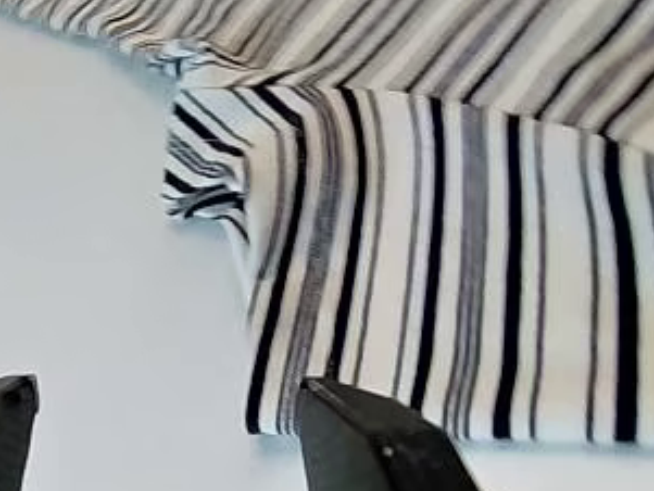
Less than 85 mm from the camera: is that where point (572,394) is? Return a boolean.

False

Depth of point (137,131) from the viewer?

Depth: 252 mm.

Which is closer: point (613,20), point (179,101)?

Point (613,20), I think.

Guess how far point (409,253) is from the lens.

That's 176 mm.

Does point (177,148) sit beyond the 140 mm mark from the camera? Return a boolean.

True

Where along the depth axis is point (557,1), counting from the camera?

Around 205 mm.

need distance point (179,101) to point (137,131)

It comes to 28 mm.

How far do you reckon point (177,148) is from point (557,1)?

Looks like 114 mm.

